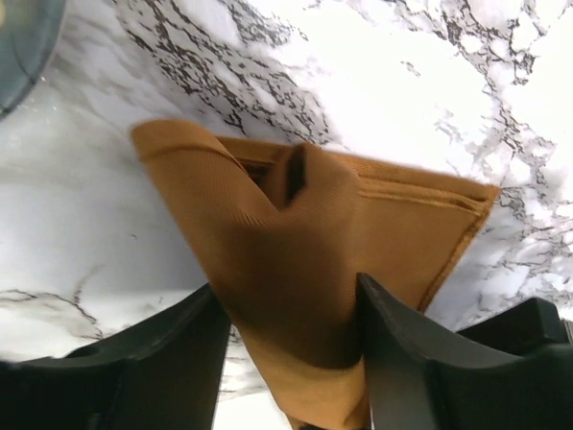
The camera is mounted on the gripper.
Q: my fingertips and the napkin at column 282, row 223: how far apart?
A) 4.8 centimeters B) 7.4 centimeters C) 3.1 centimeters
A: A
